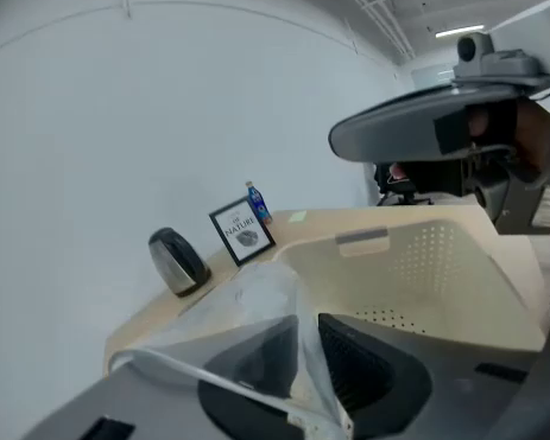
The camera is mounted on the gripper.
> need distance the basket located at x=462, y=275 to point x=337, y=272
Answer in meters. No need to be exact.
0.17 m
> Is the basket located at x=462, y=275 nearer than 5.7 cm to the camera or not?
no
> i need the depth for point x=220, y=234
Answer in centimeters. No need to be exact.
It's roughly 60 cm from the lens.
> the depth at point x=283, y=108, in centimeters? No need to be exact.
It's roughly 102 cm from the lens.
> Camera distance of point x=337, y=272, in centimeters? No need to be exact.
About 25 cm.
